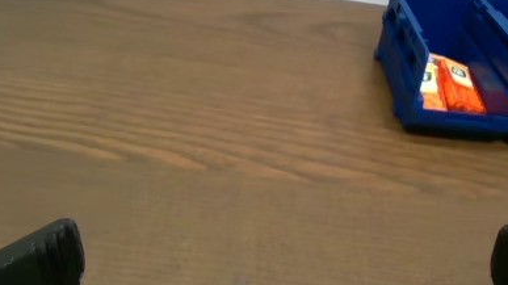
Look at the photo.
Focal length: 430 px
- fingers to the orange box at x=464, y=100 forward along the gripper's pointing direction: 283 mm
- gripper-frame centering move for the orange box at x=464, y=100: 151 mm to the right, then 105 mm down
